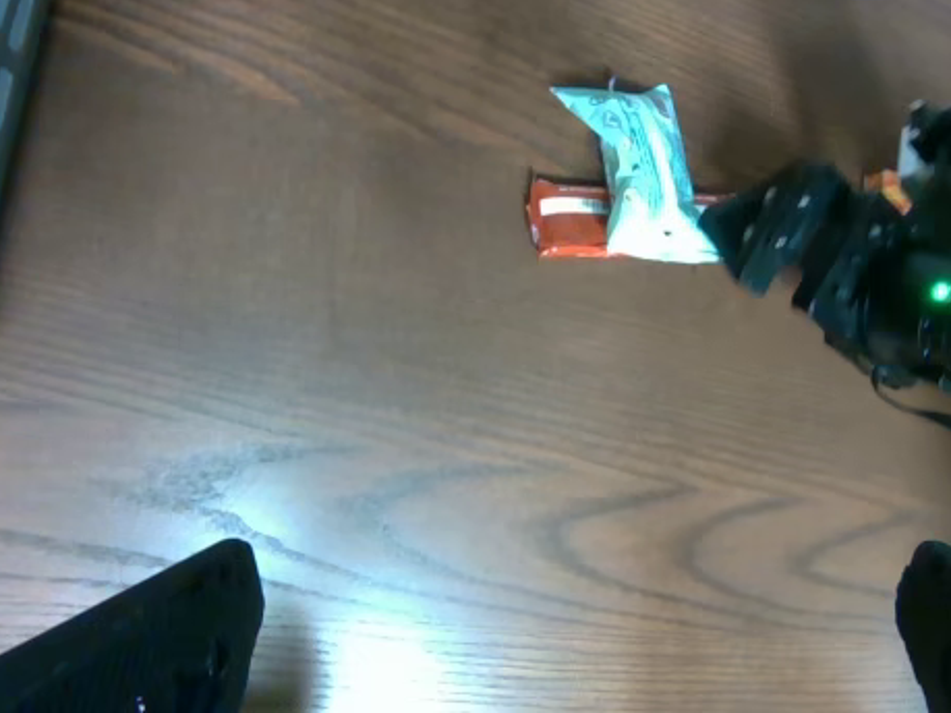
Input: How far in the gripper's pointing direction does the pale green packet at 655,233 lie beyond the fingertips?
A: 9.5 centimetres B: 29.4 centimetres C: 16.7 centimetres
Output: B
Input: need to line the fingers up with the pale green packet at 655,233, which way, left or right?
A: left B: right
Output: B
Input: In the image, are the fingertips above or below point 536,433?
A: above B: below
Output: B
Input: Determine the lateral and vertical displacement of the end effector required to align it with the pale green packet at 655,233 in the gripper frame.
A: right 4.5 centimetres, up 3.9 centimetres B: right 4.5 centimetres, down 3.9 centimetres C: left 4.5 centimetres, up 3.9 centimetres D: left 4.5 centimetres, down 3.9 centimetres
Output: B
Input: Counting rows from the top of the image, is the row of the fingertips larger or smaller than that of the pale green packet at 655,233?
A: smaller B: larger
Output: B
